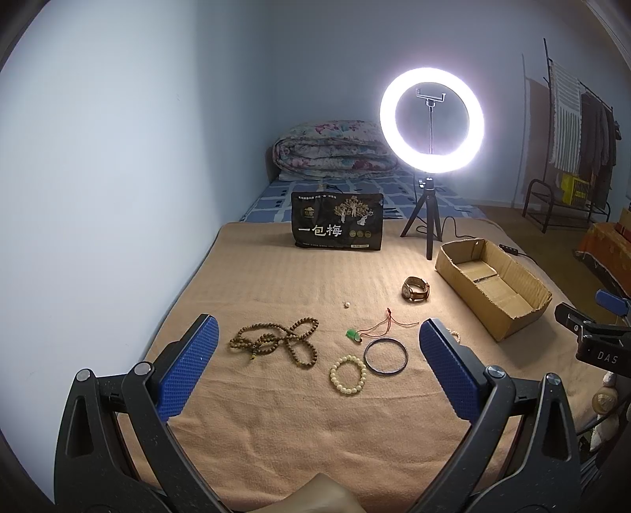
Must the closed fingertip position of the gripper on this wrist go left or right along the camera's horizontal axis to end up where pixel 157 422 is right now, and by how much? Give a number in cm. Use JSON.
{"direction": "left", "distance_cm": 4.3}

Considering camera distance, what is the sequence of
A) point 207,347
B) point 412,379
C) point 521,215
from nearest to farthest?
point 207,347 < point 412,379 < point 521,215

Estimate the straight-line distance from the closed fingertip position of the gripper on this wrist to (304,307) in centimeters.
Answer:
33.4

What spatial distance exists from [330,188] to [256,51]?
34.07 inches

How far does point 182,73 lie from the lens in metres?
0.425

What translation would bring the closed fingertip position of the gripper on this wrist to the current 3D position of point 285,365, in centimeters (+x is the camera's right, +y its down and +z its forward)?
(-4.8, 14.6, 21.4)

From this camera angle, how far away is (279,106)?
146.5cm

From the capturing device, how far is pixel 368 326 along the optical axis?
1.335 ft

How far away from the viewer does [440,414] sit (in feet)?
0.801

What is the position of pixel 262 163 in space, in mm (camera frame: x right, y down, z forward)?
(-280, -447, 1203)

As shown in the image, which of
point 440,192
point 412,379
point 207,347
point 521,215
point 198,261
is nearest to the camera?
point 207,347

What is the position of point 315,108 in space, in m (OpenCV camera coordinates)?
(-0.006, -0.967, 1.474)

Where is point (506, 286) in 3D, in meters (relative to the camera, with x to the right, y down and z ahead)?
(0.450, 0.089, 0.441)

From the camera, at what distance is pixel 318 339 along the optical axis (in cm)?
38.9

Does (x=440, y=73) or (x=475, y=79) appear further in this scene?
(x=475, y=79)

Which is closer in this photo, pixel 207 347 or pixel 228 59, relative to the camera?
pixel 207 347

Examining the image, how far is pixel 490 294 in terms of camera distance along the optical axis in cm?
42.9

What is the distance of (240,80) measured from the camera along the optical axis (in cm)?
80.4

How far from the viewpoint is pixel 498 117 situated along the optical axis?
141.1 cm

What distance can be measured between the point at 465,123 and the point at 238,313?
0.672 metres

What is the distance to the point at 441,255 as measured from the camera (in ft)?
1.631

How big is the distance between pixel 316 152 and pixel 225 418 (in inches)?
49.29

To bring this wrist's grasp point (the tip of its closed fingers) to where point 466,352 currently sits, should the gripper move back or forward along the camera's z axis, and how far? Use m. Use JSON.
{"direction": "back", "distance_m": 0.056}

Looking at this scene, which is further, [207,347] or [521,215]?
[521,215]

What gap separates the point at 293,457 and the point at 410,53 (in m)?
2.096

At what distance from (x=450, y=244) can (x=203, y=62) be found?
85.2cm

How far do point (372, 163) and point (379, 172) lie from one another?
0.233ft
